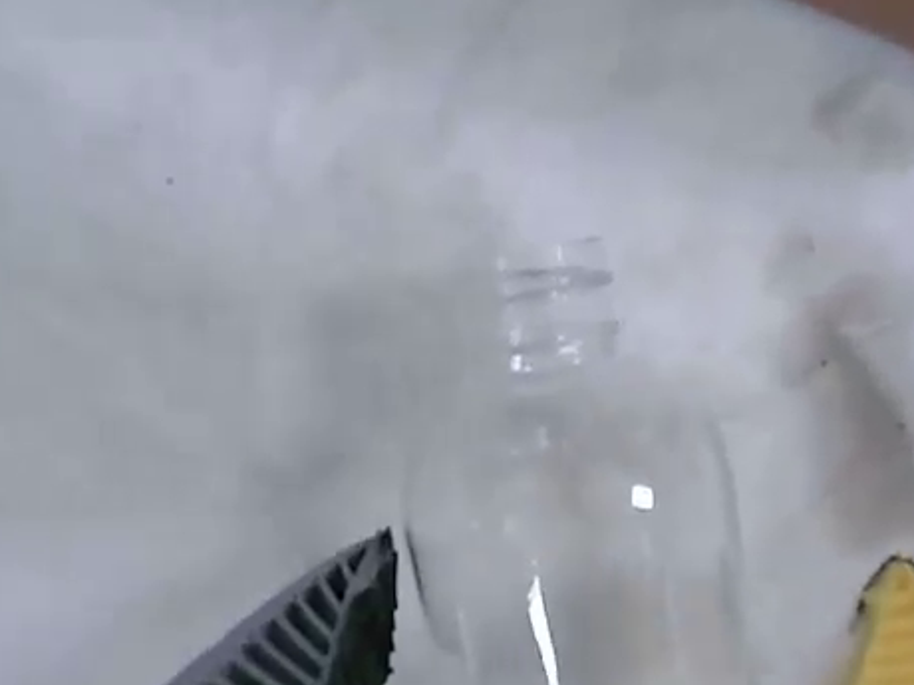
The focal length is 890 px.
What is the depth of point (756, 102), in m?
0.14
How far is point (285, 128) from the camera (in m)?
0.13
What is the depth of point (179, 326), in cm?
13.4
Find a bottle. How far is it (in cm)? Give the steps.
Location: (571, 515)
Edge pixels: (419, 594), (735, 560)
Span in pixels = sqrt((735 - 419)**2 + (594 - 560)**2) = 318 px
Physical span ~ 5.4 cm
Depth = focal length * physical span / span in pixels = 890 * 5.4 / 318 = 15.1 cm
